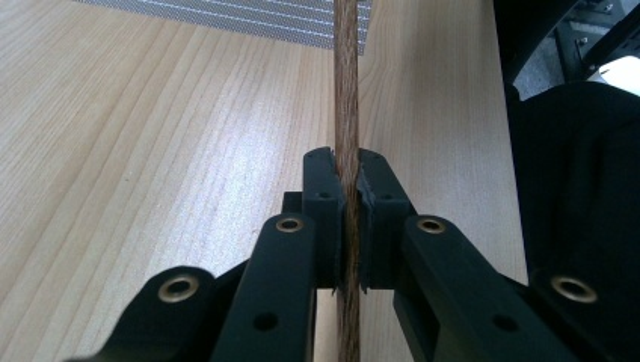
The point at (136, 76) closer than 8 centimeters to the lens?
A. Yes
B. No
B

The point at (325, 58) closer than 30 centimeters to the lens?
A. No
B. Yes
B

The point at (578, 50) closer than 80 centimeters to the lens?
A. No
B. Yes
A

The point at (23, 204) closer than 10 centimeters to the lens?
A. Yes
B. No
B

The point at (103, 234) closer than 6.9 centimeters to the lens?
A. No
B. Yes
A

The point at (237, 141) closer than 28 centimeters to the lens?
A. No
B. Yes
B

